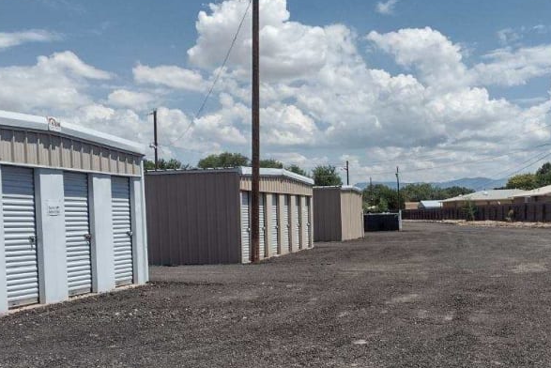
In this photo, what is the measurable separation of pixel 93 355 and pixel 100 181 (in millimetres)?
6868

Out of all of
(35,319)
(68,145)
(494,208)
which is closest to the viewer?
(35,319)

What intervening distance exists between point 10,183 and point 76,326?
308 centimetres

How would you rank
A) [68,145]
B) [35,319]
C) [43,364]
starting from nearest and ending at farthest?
1. [43,364]
2. [35,319]
3. [68,145]

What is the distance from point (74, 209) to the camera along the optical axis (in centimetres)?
1349

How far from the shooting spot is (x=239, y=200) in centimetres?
2240

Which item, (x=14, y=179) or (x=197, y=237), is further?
(x=197, y=237)

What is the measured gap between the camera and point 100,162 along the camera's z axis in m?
14.4

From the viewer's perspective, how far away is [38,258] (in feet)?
40.0

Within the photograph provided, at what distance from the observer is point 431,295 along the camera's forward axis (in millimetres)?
12317

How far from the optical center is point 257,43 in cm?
2158

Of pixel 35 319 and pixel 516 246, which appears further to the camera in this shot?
pixel 516 246

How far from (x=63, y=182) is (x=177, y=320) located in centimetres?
424

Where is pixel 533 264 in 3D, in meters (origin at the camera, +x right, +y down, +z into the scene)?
(7.19, 2.24, 18.15)

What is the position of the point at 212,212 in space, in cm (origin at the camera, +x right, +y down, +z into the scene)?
(-211, 98, 2255)

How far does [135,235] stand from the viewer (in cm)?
1569

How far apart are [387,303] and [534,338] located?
11.9ft

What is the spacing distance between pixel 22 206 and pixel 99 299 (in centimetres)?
239

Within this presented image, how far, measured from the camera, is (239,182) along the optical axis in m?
22.4

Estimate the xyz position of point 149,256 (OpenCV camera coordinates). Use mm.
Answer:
(-4362, 2543, 23321)

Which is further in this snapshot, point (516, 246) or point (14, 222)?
point (516, 246)

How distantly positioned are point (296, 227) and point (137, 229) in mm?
14650

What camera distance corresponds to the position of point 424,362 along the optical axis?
694 cm
